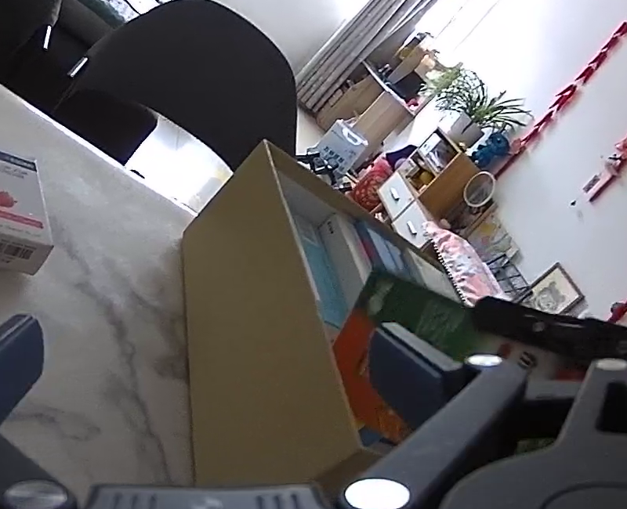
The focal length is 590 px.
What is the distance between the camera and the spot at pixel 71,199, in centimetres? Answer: Approx. 42 cm.
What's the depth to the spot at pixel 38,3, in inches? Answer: Approx. 35 in.
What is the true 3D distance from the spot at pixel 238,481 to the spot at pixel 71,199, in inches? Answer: Approx. 10 in.
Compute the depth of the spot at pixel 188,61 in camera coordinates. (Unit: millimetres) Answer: Approx. 1022 mm.
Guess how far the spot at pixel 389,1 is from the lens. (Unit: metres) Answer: Approx. 4.63 m.
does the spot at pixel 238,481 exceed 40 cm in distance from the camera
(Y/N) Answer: N.
